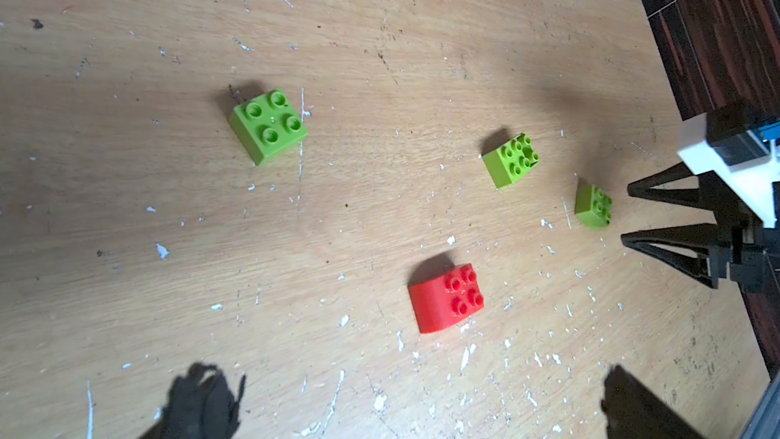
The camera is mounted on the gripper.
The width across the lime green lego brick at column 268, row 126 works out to 4 cm.
